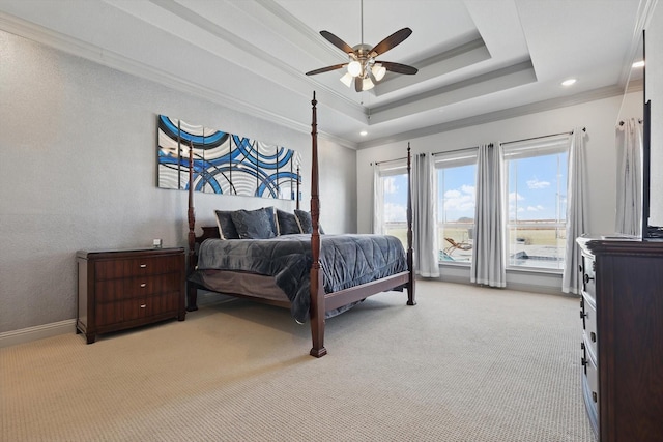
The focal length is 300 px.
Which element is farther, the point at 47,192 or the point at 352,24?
the point at 352,24

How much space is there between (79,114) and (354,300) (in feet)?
10.5

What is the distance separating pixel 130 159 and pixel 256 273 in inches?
74.2

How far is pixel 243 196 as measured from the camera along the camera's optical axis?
14.3 feet

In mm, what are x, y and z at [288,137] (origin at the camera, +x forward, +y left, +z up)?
(5082, 720, 1405)

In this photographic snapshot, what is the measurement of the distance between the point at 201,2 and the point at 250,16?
0.46 metres

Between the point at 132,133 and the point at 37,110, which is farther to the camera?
the point at 132,133

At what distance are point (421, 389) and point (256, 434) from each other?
38.2 inches

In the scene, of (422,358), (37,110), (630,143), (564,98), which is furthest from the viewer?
(564,98)

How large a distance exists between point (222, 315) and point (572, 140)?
16.5 ft

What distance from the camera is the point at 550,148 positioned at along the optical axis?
171 inches

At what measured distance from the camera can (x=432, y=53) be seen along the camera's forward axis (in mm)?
3895

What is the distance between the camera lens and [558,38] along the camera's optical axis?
9.48ft

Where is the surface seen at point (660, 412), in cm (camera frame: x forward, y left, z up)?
(111, -120, -70)

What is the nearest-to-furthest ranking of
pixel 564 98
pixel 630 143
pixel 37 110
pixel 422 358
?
pixel 422 358 → pixel 37 110 → pixel 630 143 → pixel 564 98

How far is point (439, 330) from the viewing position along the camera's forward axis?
2.83 m

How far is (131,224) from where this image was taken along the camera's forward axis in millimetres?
3252

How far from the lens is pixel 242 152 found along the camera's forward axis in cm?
432

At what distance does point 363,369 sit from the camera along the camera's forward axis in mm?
2088

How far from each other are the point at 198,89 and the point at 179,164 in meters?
0.99

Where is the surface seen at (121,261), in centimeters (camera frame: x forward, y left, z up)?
(275, 190, -37)

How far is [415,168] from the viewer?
5473mm

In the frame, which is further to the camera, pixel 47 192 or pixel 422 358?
pixel 47 192
